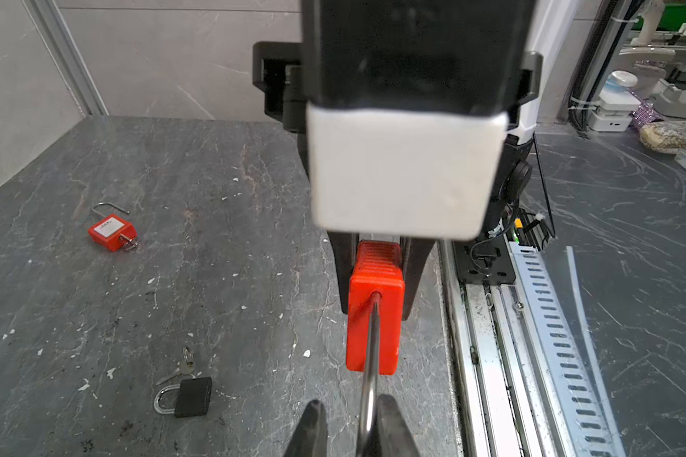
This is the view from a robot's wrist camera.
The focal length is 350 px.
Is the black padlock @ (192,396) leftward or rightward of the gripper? The answer is left.
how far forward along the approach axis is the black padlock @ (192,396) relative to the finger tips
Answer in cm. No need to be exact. Approx. 17 cm.
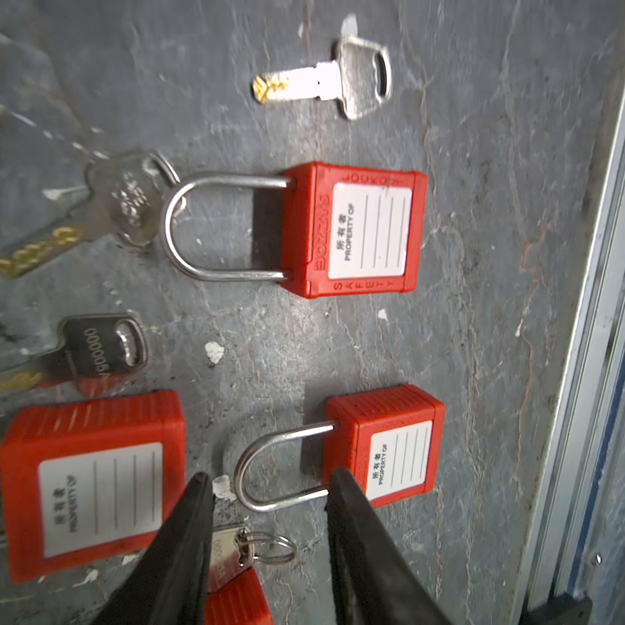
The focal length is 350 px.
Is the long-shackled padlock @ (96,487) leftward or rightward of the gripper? The answer is left.
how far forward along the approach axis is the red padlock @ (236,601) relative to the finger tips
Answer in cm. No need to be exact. Approx. 1 cm.
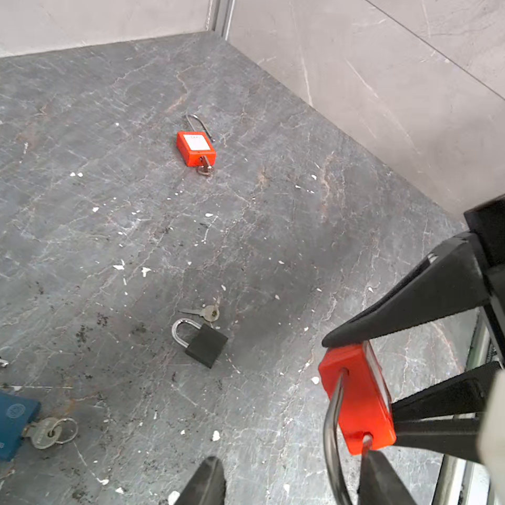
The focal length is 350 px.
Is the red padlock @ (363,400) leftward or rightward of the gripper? The answer is right.
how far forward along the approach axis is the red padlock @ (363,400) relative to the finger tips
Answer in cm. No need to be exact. Approx. 5 cm.
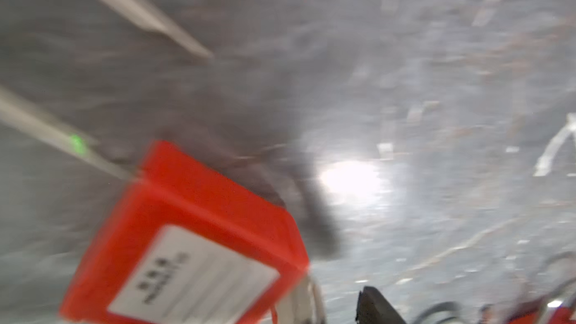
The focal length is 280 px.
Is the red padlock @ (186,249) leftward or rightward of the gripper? The answer is left.
